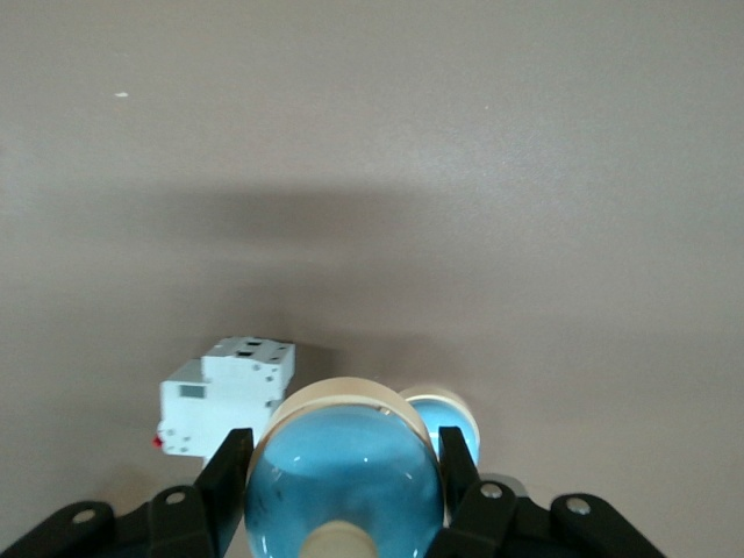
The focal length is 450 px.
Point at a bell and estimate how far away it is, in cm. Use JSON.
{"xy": [343, 472], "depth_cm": 11.9}
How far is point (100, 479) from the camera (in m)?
0.295
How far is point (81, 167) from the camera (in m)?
0.258
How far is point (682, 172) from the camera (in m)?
0.250
